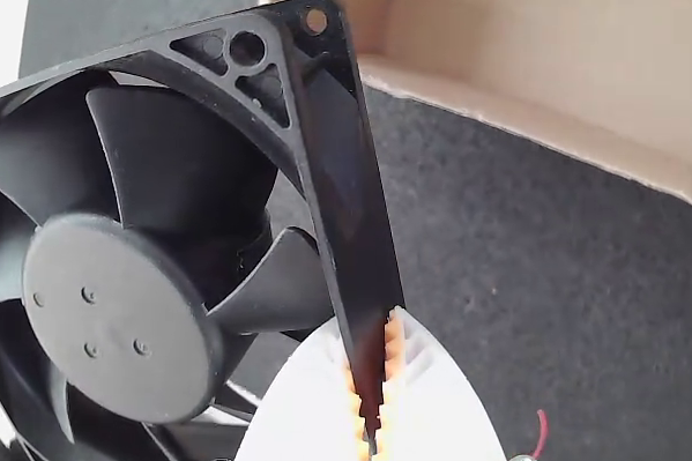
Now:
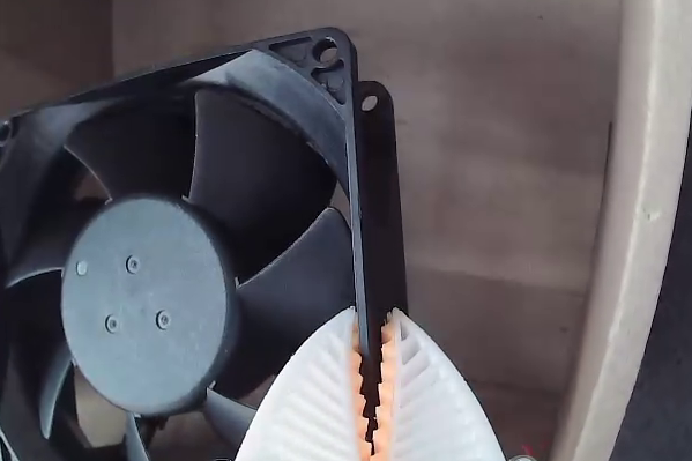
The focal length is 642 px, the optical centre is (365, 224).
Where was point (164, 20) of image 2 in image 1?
out of view
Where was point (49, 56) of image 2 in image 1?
out of view
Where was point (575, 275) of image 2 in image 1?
out of view
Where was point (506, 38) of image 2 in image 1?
out of view
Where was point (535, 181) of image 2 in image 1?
[687, 10]
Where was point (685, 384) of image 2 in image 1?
out of view
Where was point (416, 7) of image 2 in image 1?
out of view
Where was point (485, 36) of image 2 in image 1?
out of view
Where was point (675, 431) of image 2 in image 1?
out of view
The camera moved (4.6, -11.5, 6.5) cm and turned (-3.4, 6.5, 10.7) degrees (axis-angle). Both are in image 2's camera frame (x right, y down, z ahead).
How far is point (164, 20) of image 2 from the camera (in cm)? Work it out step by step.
Match in image 1: out of view, so can't triangulate
Estimated depth ≈ 19.0 cm
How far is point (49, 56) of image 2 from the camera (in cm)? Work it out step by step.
Match in image 1: out of view, so can't triangulate
Estimated depth ≈ 17.1 cm
